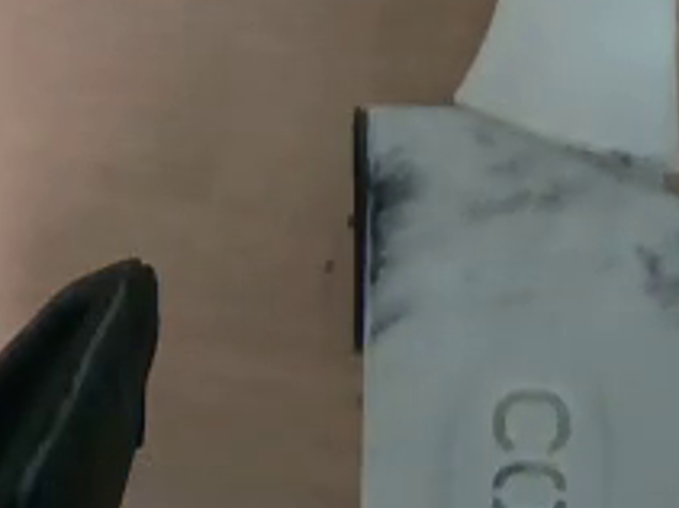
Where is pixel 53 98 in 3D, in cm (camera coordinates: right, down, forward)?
(-4.3, -2.4, 17.1)

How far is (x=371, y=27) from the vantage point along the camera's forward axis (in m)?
0.167

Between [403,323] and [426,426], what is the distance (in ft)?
0.043

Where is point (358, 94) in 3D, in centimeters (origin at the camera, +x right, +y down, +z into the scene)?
(0.4, -2.4, 16.6)

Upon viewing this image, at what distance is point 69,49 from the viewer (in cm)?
17.2

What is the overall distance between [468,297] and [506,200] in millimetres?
14

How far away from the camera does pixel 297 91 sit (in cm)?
16.7

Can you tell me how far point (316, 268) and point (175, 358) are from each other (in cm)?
2.5

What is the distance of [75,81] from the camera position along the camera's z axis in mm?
171

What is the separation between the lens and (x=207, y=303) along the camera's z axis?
0.162 metres

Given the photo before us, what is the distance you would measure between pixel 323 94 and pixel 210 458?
0.190 ft

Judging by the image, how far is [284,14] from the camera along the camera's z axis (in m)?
0.170

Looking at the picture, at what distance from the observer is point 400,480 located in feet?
0.429

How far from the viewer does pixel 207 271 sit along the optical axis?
163mm

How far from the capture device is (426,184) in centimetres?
13.5

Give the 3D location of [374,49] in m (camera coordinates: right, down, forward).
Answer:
(0.006, -0.032, 0.167)
